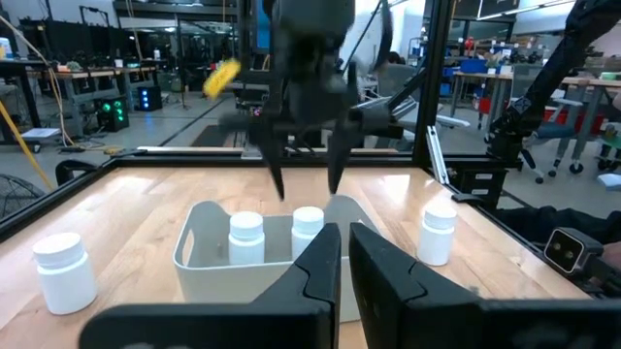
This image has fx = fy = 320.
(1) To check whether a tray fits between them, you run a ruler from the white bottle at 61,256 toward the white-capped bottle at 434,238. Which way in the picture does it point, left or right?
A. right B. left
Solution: A
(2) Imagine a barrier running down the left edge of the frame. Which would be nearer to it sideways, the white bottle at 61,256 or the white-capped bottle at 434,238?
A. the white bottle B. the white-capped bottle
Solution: A
